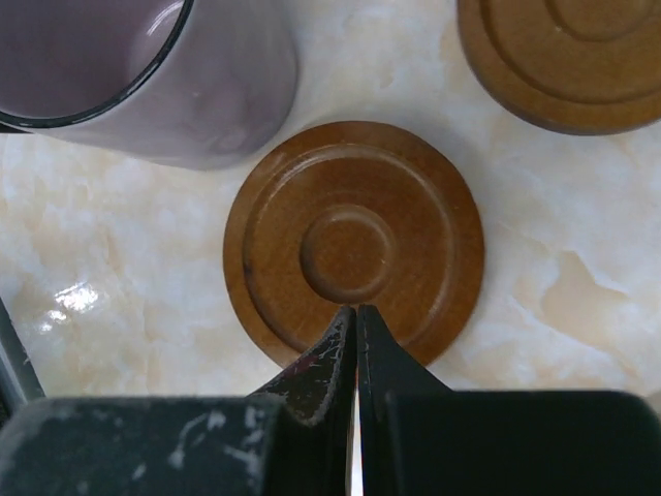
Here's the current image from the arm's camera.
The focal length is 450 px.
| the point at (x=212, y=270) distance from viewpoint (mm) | 209 |
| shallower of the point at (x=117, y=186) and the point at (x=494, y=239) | point at (x=494, y=239) |
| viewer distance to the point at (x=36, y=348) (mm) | 234 |
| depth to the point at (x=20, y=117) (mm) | 131 |
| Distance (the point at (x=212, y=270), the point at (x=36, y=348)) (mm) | 103 |
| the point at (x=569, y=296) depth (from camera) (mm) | 168 |
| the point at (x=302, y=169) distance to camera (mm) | 189 |
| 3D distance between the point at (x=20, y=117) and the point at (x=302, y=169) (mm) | 94 |
